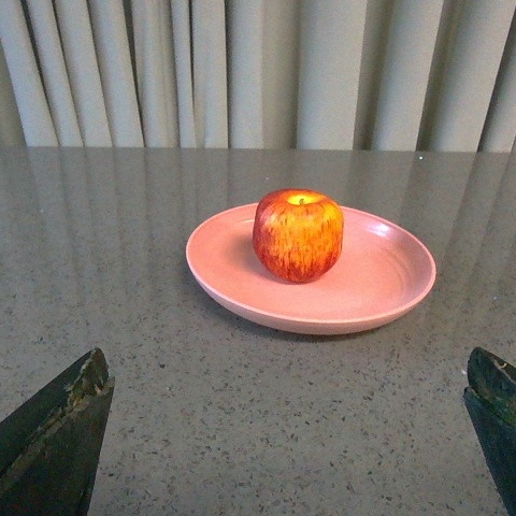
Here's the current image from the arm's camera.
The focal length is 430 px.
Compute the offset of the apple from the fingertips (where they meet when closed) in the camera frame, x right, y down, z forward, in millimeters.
(31, -45, 203)
